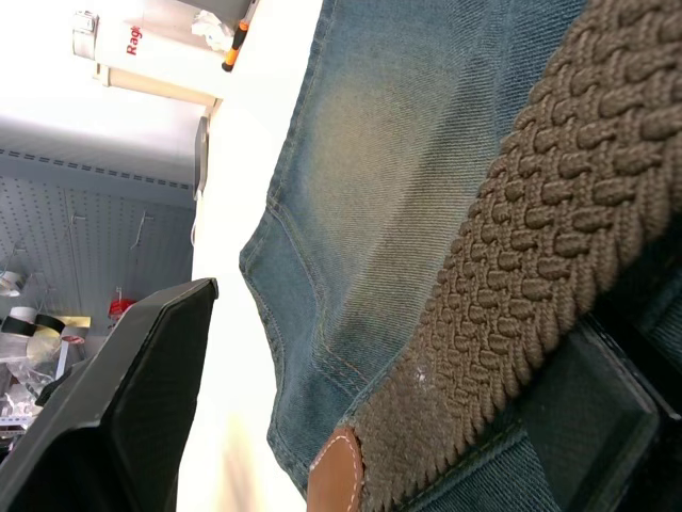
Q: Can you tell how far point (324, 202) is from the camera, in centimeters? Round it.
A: about 23 cm
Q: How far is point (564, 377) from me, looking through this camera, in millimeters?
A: about 65 mm
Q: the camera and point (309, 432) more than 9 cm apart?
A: yes
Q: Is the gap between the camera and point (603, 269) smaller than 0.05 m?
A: no
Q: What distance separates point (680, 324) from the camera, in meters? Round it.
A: about 0.07 m
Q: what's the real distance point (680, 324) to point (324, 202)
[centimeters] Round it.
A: about 18 cm
